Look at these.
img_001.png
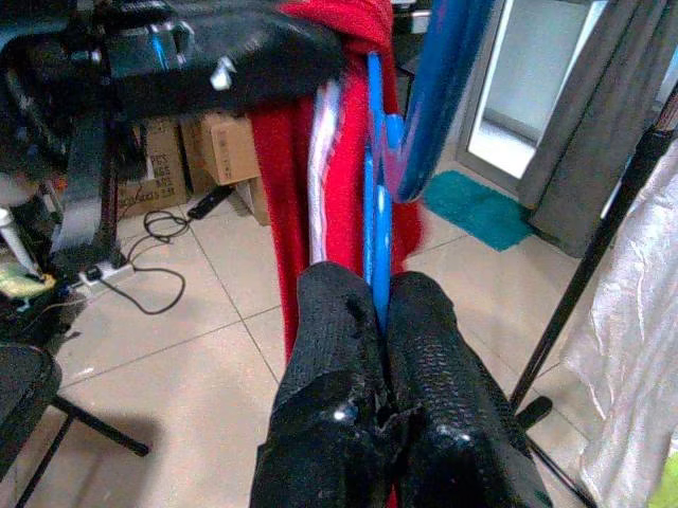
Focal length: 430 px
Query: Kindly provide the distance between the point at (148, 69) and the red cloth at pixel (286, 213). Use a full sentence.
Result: The distance of the point at (148, 69) from the red cloth at pixel (286, 213) is about 6.3 cm.
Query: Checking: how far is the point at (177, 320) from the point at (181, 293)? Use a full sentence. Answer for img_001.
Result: The point at (177, 320) and the point at (181, 293) sit about 9.9 cm from each other.
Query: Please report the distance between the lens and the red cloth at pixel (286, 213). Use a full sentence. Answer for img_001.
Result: By my estimate, the red cloth at pixel (286, 213) is 15.6 cm from the camera.
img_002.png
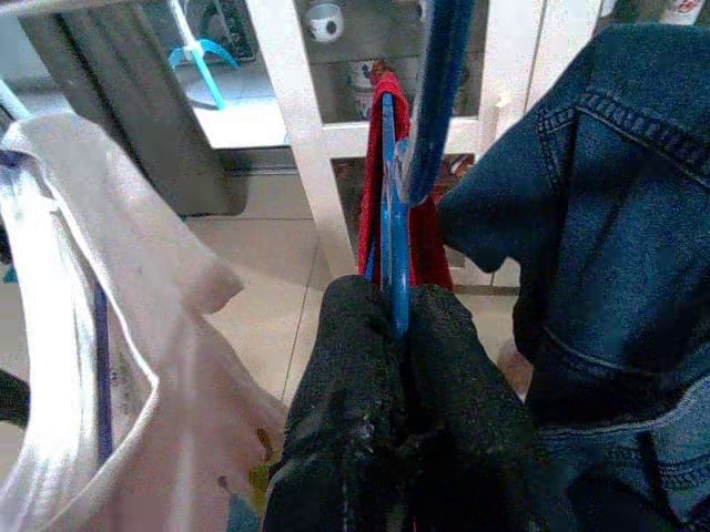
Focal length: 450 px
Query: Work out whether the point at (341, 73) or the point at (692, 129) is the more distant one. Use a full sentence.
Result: Seen from the camera, of the point at (341, 73) and the point at (692, 129) the further one is the point at (341, 73).
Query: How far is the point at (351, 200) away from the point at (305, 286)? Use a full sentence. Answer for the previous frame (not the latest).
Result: Between the point at (351, 200) and the point at (305, 286), the distance is 5.9 cm.
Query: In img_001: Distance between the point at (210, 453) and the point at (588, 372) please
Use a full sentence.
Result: Measured in 3D, the distance from the point at (210, 453) to the point at (588, 372) is 73.3 cm.
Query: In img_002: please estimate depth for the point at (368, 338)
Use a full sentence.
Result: Relative to the camera, the point at (368, 338) sits at a depth of 7.0 cm.
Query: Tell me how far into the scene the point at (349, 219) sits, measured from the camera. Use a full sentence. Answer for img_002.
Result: The camera sees the point at (349, 219) at a depth of 90.7 cm.
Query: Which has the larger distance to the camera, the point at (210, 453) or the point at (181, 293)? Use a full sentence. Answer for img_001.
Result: Checking the point at (210, 453) against the point at (181, 293), the farther from the camera turns out to be the point at (181, 293).
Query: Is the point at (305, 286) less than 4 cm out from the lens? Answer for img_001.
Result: no
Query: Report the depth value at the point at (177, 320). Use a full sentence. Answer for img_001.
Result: Looking through the camera, the point at (177, 320) is about 112.1 cm away.
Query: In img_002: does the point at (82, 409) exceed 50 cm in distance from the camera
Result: no
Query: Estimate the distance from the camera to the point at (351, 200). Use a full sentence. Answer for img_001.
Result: The distance from the camera to the point at (351, 200) comes out to 13.8 cm.
